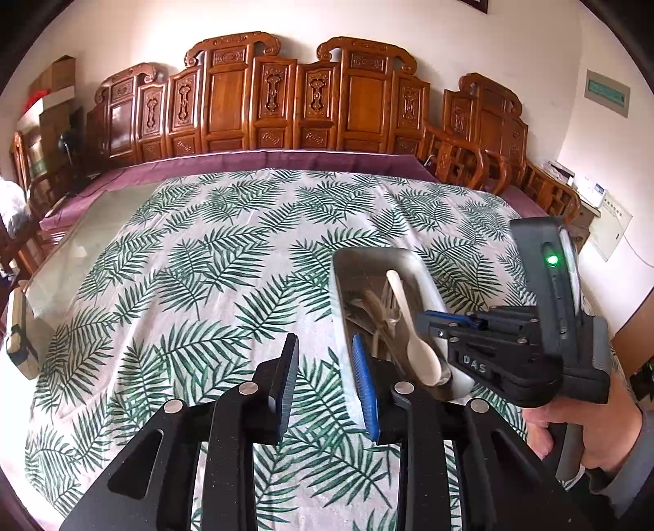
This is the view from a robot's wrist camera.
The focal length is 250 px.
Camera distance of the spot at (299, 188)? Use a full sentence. The spot at (299, 188) is at a depth of 54.8 cm.
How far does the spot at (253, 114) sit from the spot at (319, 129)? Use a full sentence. The real-world distance between the spot at (319, 129) and the spot at (253, 114) is approximately 35.0 cm.
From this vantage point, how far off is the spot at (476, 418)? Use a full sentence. The photo places the spot at (476, 418) at a depth of 6.3 cm.
